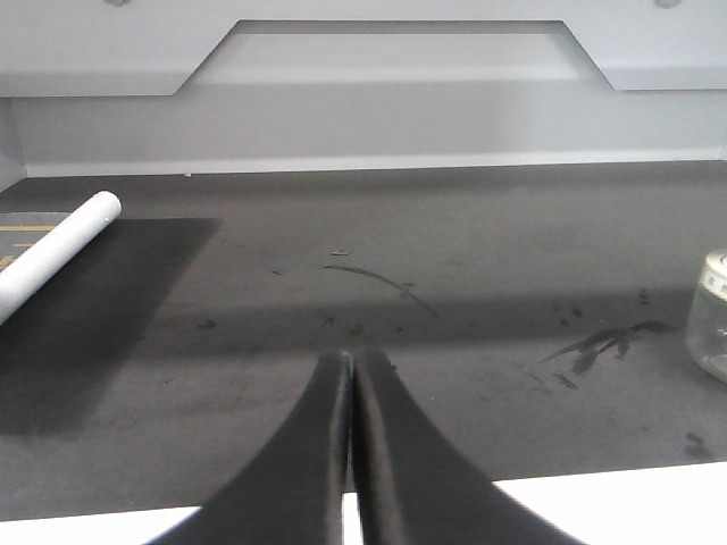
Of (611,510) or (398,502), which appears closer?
(398,502)

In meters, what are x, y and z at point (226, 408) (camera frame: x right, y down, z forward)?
(-0.084, 0.109, 0.382)

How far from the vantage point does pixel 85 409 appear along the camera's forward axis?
0.381m

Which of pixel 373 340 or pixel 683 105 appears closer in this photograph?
pixel 373 340

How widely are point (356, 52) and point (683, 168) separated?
0.601m

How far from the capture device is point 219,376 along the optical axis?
0.416 metres

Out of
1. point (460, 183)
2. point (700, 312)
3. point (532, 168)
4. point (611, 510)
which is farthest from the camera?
point (532, 168)

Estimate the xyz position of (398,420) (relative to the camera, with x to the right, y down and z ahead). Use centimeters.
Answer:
(0.7, 2.7, 8.7)

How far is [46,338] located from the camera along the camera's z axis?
0.464 metres

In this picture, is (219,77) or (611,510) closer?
(611,510)

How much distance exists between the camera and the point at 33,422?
0.369m

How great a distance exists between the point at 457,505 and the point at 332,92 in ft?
3.008

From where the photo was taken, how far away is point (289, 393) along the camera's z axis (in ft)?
1.302

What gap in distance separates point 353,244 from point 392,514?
0.594 m

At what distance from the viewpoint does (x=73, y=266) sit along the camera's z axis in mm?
598

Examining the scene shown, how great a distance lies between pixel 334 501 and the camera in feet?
0.220

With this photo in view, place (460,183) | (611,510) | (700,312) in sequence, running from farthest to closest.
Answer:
1. (460,183)
2. (700,312)
3. (611,510)

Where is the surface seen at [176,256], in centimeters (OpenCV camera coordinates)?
(-19.4, 1.0, 62.8)

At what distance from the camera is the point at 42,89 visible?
87.4 cm

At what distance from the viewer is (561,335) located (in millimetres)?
469

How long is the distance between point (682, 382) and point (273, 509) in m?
0.430

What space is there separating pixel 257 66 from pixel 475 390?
0.684 metres

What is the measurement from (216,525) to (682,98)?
1155 mm
